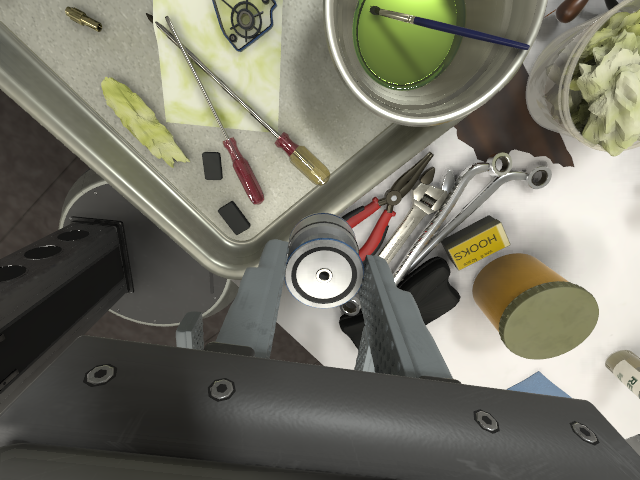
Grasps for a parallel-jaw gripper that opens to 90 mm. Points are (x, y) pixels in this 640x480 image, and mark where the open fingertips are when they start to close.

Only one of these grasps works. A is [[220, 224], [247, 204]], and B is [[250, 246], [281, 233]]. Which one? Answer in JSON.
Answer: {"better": "A", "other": "misses"}

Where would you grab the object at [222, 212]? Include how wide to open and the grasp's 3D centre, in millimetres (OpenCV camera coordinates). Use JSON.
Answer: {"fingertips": [[220, 225], [249, 210]], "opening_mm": 34, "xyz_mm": [-82, -21, 293]}

